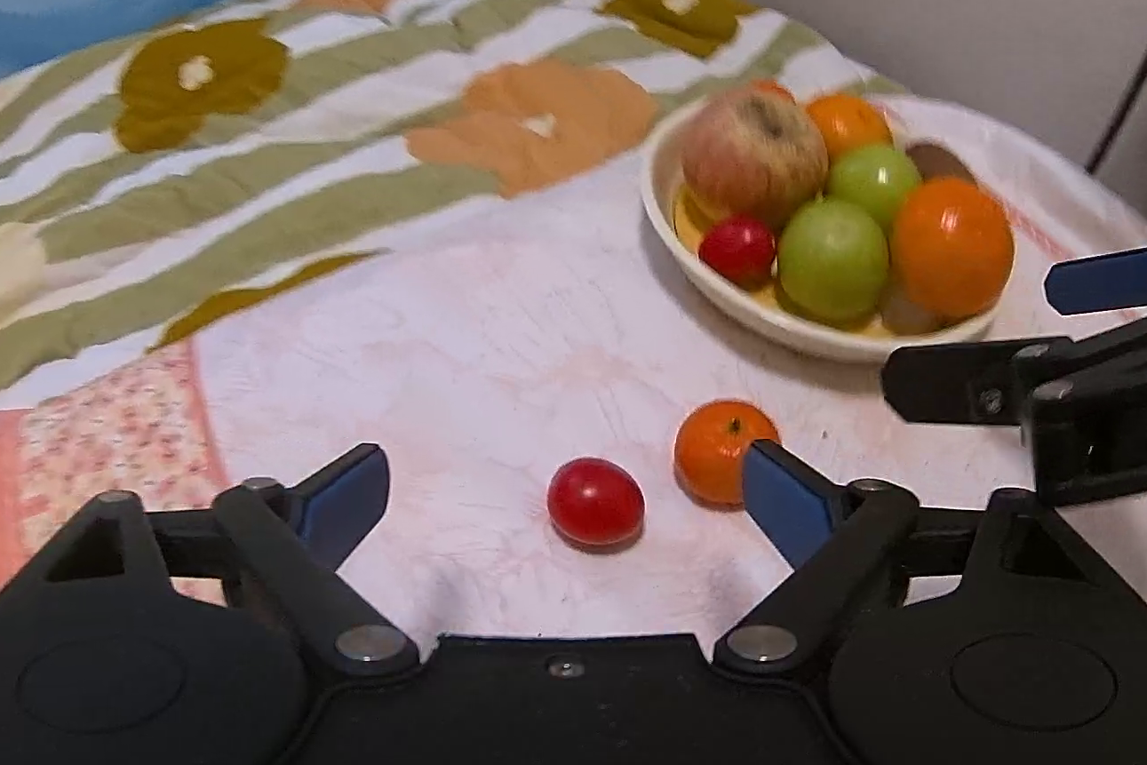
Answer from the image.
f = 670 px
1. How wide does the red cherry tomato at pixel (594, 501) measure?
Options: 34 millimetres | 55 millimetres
34 millimetres
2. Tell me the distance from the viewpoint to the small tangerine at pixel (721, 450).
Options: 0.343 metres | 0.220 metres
0.220 metres
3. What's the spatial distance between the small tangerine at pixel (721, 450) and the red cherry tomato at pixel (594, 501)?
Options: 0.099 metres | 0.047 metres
0.047 metres
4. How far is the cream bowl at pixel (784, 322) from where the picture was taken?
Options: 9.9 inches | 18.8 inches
9.9 inches
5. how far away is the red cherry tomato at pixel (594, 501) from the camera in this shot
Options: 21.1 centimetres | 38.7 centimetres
21.1 centimetres
